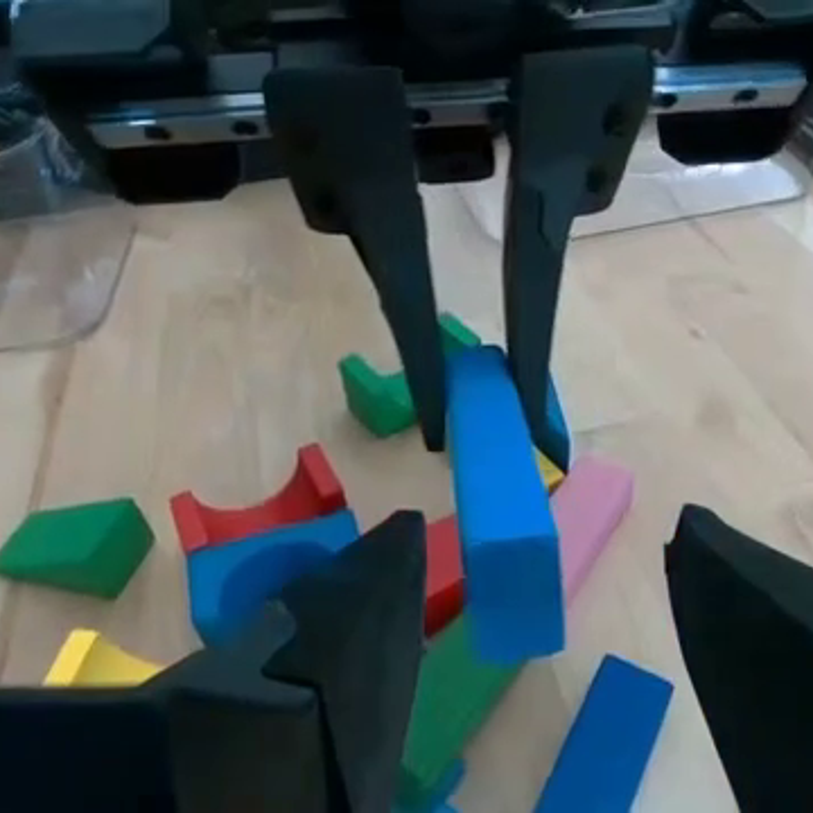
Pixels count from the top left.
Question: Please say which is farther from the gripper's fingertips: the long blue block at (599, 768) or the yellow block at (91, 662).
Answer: The yellow block.

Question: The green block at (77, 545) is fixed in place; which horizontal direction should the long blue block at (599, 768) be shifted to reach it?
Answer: Left.

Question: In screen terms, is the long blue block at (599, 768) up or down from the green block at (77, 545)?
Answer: Down.

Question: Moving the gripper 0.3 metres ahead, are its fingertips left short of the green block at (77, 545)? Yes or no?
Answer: No.

